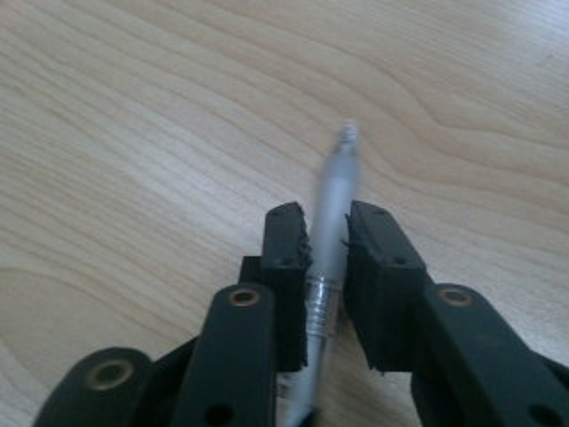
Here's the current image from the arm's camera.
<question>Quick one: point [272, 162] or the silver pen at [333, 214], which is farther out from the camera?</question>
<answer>point [272, 162]</answer>
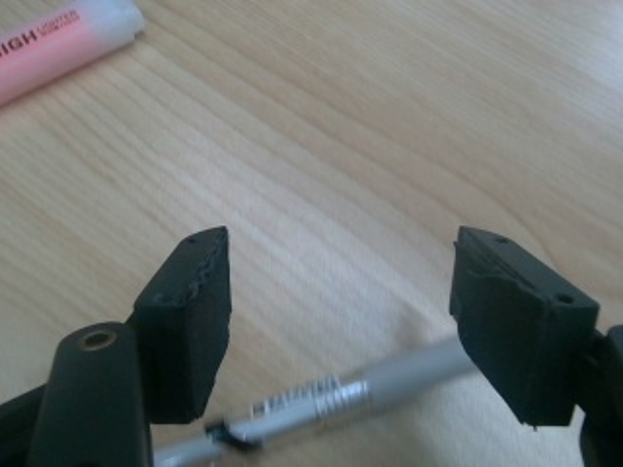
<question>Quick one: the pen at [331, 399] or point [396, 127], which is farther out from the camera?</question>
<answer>point [396, 127]</answer>
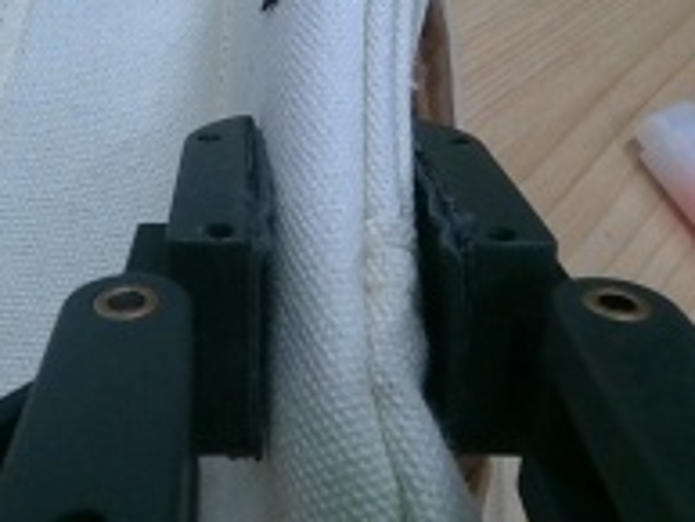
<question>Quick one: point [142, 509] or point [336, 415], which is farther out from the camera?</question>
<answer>point [336, 415]</answer>
